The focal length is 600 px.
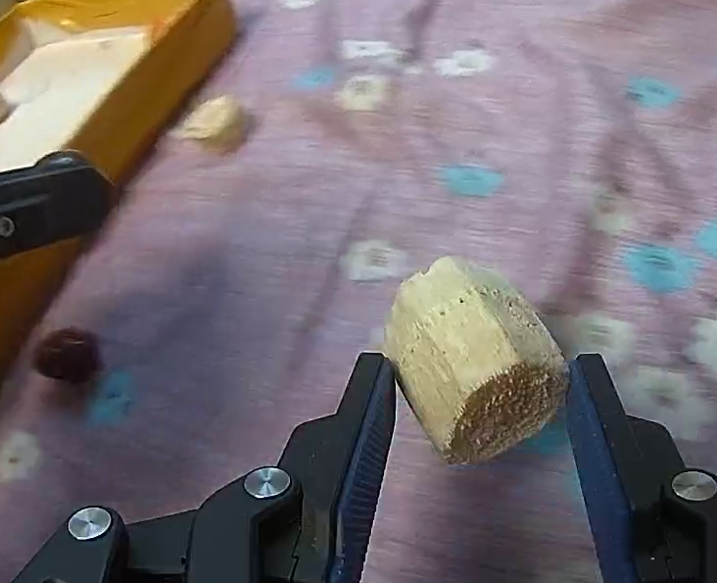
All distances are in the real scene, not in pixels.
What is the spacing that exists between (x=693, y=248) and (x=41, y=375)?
0.799 feet

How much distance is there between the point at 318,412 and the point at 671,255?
118 millimetres

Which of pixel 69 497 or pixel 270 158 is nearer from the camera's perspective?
pixel 69 497

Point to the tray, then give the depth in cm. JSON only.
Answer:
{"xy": [154, 89], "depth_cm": 27.8}

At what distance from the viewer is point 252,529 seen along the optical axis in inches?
3.01

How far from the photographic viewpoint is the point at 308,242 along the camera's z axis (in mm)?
217

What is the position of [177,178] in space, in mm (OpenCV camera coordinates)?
(-84, -49, 263)

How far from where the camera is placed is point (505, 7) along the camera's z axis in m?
0.27

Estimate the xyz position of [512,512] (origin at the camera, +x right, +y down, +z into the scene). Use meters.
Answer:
(0.037, 0.057, 0.143)

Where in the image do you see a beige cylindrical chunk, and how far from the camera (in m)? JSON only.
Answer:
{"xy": [472, 367], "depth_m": 0.107}

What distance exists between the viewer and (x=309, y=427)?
10.1 cm

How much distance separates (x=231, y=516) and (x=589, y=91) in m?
0.21

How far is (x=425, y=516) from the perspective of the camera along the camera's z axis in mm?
149

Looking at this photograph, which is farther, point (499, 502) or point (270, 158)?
point (270, 158)

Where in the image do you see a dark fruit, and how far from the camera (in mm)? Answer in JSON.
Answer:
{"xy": [67, 352], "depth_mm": 207}

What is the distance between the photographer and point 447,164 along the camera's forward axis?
21.7cm

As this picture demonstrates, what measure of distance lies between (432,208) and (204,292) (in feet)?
0.29

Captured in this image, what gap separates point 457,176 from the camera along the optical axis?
212 mm

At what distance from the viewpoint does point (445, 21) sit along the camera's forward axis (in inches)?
10.74

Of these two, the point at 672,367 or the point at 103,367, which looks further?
the point at 103,367
